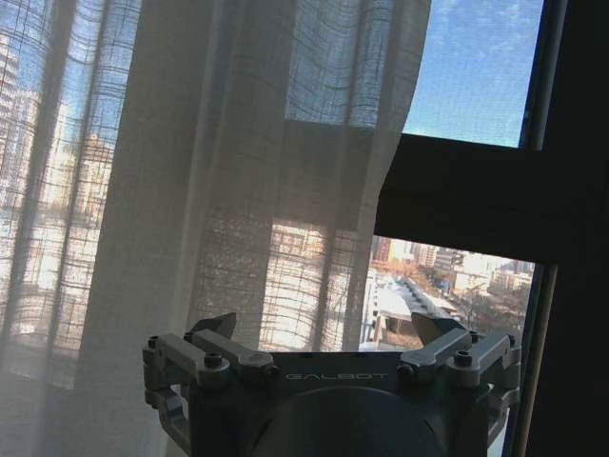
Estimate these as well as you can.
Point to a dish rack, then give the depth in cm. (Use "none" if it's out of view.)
none
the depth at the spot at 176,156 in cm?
Around 40.2 cm.
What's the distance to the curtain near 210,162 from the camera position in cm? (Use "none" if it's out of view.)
Around 38.4 cm.
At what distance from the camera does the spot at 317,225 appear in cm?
Around 38.1 cm.
